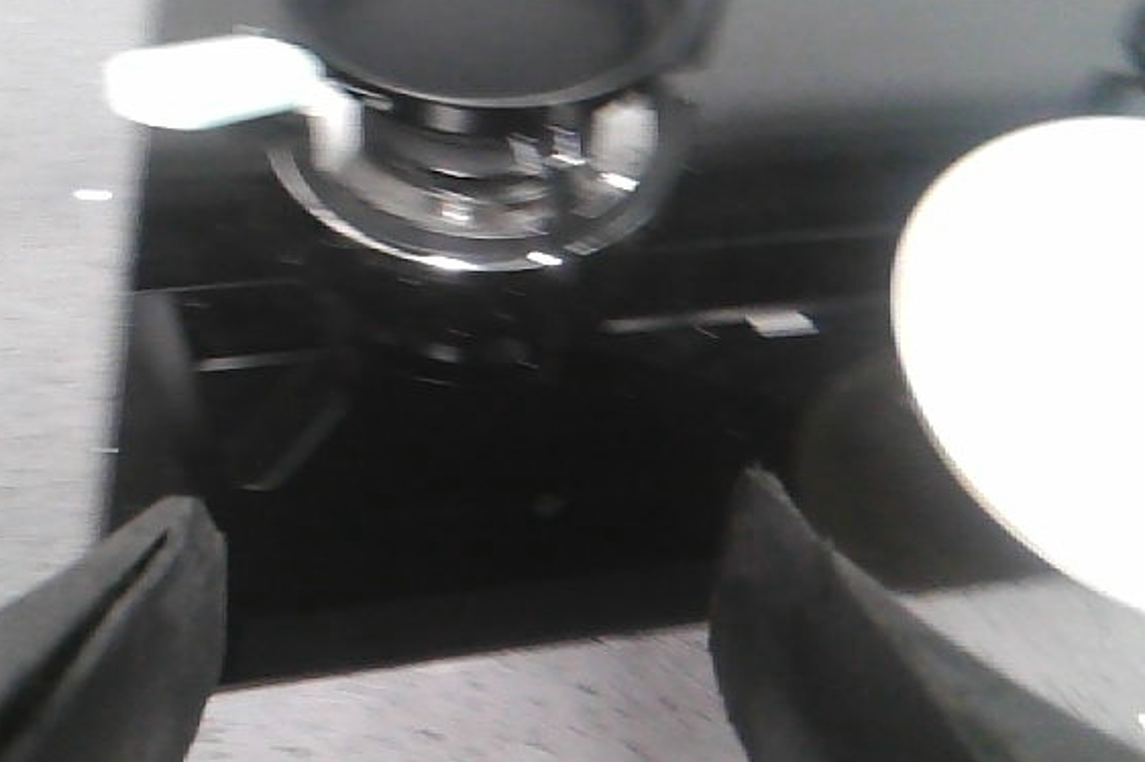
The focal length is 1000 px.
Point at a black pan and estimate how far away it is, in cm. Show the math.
Pixel: (449, 7)
Opposite edges: (292, 8), (705, 8)
Apparent span = 705 - 292 = 413 px
Actual span ≈ 15.1 cm
Distance from the camera = focal length · actual span / apparent span = 1000 · 15.1 / 413 = 36.6 cm
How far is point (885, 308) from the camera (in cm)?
39.6
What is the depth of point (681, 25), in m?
0.357
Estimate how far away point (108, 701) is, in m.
0.084
